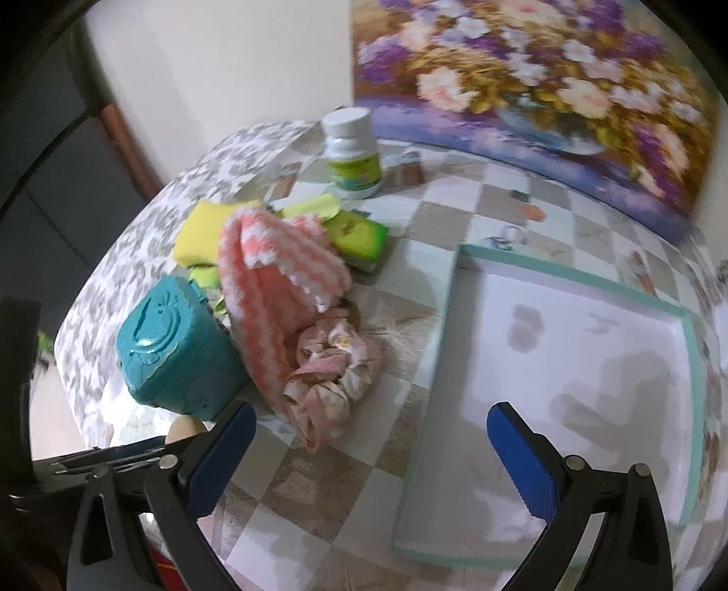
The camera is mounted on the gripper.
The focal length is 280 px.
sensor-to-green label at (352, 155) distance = 26.0 cm
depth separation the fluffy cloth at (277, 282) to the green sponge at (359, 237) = 4.9 cm
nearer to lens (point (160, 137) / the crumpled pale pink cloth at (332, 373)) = the crumpled pale pink cloth at (332, 373)
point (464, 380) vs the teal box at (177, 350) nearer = the teal box at (177, 350)
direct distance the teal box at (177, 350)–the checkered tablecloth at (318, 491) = 13.5 cm
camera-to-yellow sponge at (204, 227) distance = 23.8 cm
